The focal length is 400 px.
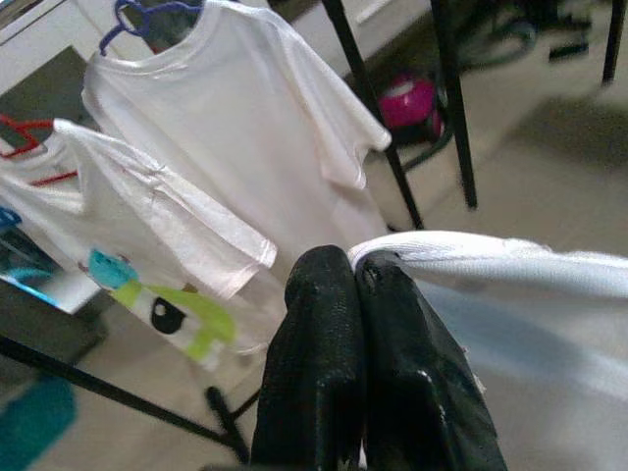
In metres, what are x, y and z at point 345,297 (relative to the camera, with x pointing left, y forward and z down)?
(-0.005, 0.072, 0.011)

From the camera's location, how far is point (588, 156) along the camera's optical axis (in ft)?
3.250

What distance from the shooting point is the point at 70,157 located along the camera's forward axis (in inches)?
18.32

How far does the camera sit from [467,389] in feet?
0.198

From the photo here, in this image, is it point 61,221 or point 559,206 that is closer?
point 61,221

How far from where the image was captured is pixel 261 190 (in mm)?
655

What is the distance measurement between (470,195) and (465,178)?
2.18 inches

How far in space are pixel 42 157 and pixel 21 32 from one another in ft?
1.389

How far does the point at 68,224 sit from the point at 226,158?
9.55 inches

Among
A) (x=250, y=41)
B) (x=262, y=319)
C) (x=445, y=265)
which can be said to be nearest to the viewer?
(x=445, y=265)

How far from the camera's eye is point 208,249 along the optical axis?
1.700ft

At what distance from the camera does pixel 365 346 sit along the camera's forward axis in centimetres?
6.7

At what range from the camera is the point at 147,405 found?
2.389 feet

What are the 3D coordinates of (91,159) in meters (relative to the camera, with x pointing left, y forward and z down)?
(0.258, 0.458, -0.089)

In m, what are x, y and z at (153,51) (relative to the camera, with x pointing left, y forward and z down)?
(0.218, 0.532, -0.247)

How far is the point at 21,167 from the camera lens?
0.505 meters

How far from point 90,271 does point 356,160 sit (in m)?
0.457

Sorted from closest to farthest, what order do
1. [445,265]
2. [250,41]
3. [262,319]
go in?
1. [445,265]
2. [250,41]
3. [262,319]

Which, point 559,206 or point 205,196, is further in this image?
point 559,206

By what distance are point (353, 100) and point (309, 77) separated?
0.219 ft

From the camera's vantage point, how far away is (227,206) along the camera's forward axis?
679mm

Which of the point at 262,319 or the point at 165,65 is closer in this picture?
the point at 165,65

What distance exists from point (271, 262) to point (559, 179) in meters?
0.821
